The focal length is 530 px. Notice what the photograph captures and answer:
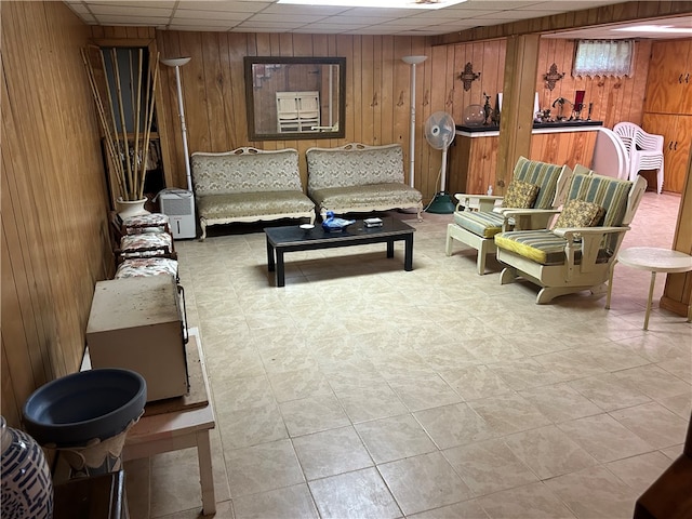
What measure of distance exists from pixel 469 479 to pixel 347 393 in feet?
2.68

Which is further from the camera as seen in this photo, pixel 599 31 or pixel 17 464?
pixel 599 31

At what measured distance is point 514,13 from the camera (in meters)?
4.32

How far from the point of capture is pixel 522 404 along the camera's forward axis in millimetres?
2660

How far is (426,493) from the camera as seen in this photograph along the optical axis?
82.6 inches

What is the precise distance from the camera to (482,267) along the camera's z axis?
4.49 meters

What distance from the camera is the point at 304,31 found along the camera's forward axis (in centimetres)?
566

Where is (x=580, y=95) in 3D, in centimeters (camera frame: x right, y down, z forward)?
(323, -226, 738)

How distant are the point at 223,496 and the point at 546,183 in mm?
3561

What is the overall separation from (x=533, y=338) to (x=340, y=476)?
1722 millimetres

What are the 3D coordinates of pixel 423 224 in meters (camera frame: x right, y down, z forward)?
(0.89, -0.40, 6.12)

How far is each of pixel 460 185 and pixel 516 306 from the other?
3.25 m

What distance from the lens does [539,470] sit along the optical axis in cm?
221

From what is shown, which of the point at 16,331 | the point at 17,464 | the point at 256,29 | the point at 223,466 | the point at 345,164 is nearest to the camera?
the point at 17,464

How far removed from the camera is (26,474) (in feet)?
3.43

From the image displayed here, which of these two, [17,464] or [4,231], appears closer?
[17,464]

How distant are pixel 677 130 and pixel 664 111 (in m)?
0.35

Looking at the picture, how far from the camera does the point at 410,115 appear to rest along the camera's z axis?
6598mm

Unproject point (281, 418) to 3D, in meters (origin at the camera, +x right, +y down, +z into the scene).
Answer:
(-0.31, 0.77, 2.58)

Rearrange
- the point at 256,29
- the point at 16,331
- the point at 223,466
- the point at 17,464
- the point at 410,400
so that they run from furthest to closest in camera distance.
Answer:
the point at 256,29 → the point at 410,400 → the point at 223,466 → the point at 16,331 → the point at 17,464

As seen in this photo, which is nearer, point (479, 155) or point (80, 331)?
point (80, 331)

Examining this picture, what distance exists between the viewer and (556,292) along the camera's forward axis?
12.8ft

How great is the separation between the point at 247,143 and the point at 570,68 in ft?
15.4
